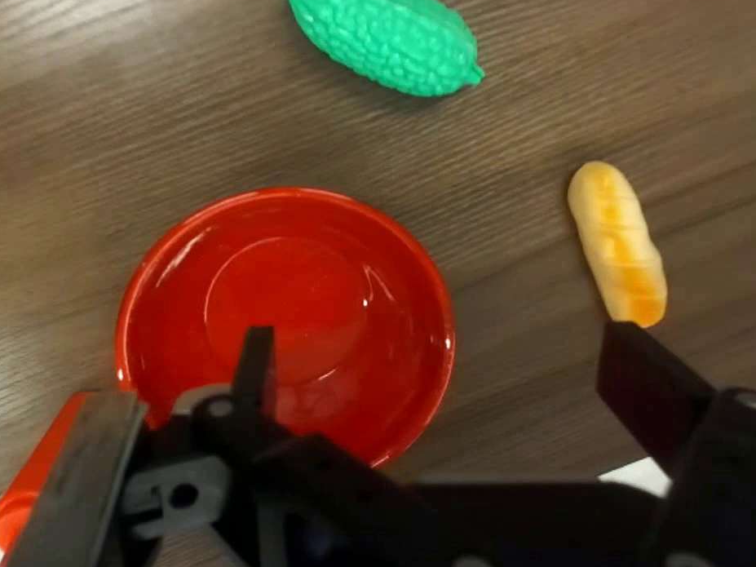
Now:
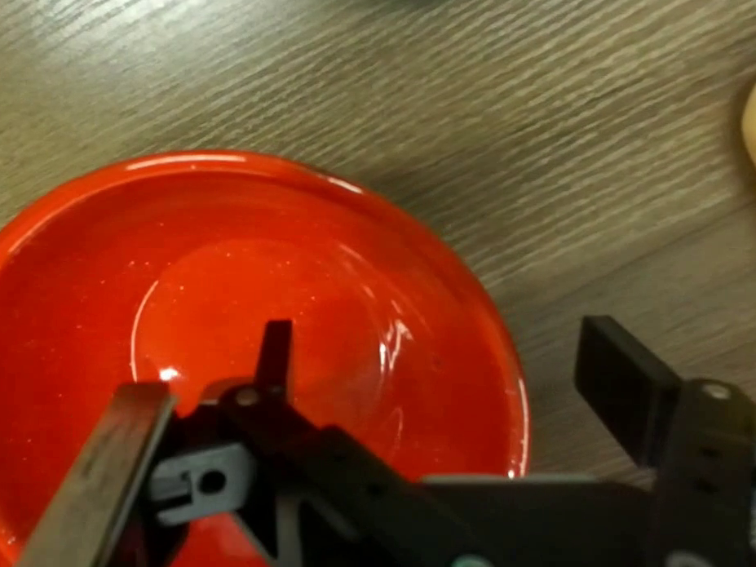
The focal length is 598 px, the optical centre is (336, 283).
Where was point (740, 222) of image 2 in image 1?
[565, 247]
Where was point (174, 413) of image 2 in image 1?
on the gripper
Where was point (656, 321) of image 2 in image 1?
[521, 301]
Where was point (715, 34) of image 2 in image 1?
[556, 146]
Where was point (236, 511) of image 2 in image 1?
on the gripper
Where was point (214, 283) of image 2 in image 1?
[266, 263]
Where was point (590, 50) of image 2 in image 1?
[494, 147]
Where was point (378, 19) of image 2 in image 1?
[382, 118]
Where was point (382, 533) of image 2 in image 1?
on the gripper
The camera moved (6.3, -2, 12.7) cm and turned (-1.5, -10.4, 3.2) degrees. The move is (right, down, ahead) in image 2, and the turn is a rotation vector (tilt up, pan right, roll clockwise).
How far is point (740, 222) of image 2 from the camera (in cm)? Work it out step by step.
Match in image 1: (565, 247)
Lens distortion: small
Corrected for the turn = (565, 247) rotated by (1.5, 10.4, -3.2) degrees = (698, 210)
Disparity in x = 698 - 740 = -42 px
Pixels from centre = 698 - 336 = 362 px
Depth = (focal length * move right - pixels from centre * move ahead) / disparity = (598 * 6.3 - 362 * 12.7) / (-42) = (3767.4 - 4597.4) / (-42) = -830 / (-42) = 19.8 cm
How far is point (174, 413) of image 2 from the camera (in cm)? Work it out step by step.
Match in image 1: it moves with the camera, so can't triangulate
Depth by eye ~ 11.5 cm
